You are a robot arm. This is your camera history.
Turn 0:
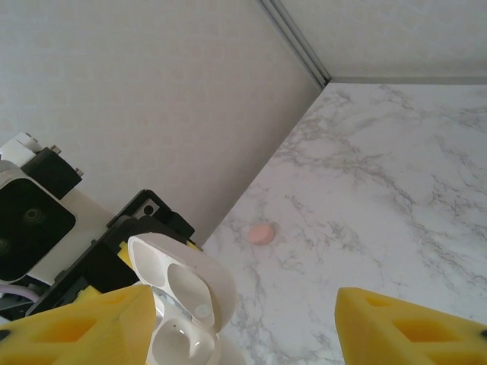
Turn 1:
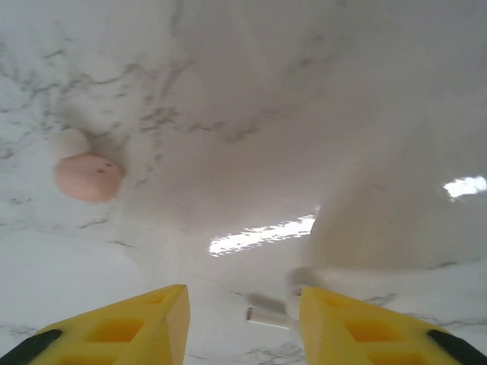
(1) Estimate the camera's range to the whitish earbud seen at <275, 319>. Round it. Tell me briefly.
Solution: Estimated at 4 in.
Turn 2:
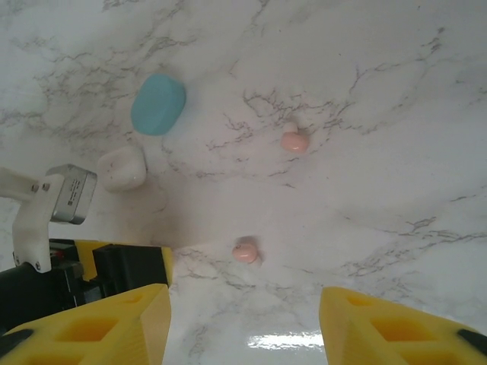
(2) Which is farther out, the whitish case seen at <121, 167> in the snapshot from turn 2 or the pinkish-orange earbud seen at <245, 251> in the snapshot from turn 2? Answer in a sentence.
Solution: The whitish case is further away.
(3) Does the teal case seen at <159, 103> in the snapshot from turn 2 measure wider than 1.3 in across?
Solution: Yes
